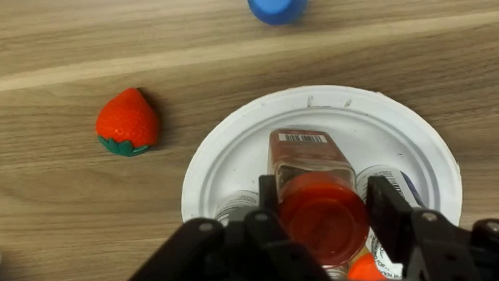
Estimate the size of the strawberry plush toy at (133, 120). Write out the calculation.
Actual span ~ 4.4 cm
Edges: (102, 144), (153, 107)
Span in pixels = sqrt((153 - 102)**2 + (144 - 107)**2) = 63 px
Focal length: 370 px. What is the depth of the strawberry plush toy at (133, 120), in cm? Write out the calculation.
Distance = focal length * actual span / span in pixels = 370 * 4.4 / 63 = 25.8 cm
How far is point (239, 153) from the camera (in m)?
0.29
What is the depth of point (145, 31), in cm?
26.4
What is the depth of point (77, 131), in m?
0.30
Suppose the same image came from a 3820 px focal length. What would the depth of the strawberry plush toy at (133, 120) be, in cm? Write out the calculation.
Distance = focal length * actual span / span in pixels = 3820 * 4.4 / 63 = 266.8 cm
